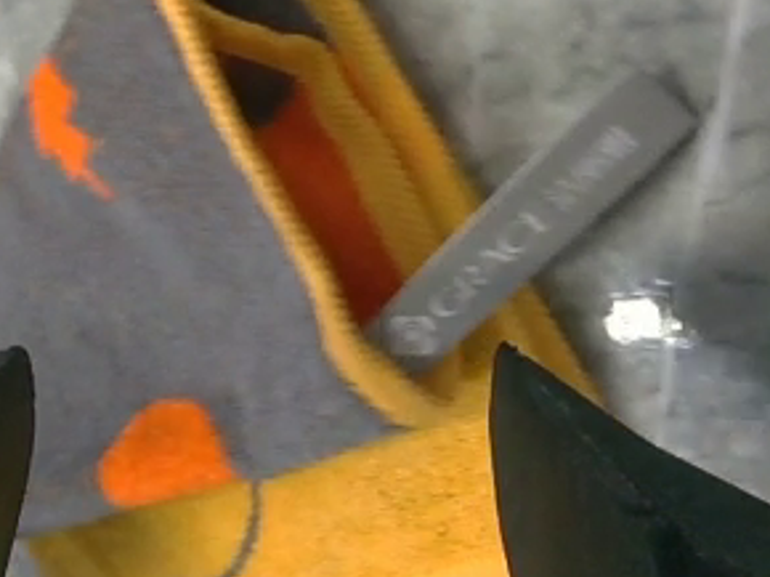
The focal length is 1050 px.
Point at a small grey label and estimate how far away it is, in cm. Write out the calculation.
Location: (553, 200)
Edges: (386, 348), (669, 96)
Span in pixels = sqrt((669 - 386)^2 + (348 - 96)^2) = 379 px
Actual span: about 5.6 cm
Distance = focal length * actual span / span in pixels = 1050 * 5.6 / 379 = 15.5 cm
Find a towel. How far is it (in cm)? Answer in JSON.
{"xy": [216, 182], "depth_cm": 18.3}
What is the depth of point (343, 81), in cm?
17.8
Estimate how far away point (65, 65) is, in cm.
20.9
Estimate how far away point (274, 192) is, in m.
0.166
